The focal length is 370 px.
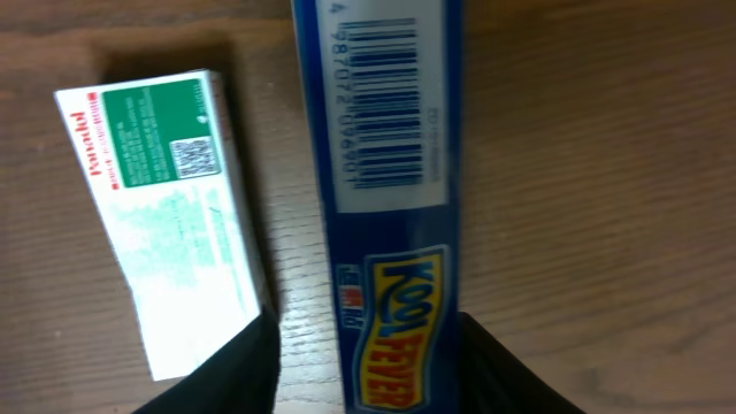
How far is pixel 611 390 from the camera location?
0.686ft

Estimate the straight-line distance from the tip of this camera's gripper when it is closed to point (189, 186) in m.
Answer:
0.085

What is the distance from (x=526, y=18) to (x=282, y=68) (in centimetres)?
10.1

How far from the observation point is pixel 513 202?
0.173 m

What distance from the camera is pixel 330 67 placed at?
62mm

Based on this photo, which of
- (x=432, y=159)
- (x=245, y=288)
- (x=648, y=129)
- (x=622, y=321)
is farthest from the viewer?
(x=622, y=321)

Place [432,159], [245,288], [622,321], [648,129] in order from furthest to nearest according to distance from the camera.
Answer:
[622,321]
[648,129]
[245,288]
[432,159]

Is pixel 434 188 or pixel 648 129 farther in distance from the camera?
pixel 648 129

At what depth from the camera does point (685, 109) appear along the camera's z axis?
167mm

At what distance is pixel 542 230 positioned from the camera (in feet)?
0.585

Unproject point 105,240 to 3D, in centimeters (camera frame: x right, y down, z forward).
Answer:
(-11.5, 1.6, 16.4)

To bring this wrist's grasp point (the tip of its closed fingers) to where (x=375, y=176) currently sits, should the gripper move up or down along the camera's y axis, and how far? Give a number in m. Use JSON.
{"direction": "up", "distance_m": 0.040}

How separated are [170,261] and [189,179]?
0.033 metres

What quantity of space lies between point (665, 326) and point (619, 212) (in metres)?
0.076

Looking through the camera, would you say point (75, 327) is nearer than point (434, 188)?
No

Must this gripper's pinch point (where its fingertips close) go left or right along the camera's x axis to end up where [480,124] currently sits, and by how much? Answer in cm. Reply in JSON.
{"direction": "right", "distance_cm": 5.0}

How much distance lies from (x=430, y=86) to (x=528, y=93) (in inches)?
4.54

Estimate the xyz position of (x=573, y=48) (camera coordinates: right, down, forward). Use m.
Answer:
(0.088, -0.066, 0.156)

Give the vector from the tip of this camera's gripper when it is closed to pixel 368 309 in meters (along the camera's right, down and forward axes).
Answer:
(0.001, -0.014, -0.022)

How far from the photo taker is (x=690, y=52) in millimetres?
160

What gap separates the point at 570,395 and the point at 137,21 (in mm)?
277

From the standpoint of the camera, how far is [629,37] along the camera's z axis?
6.14 inches

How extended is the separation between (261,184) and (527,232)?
0.126 metres

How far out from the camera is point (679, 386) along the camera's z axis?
212 mm

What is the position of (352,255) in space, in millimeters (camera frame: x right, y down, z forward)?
(-2, 9, 70)

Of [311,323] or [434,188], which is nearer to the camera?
[434,188]

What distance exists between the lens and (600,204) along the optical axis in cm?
17.7
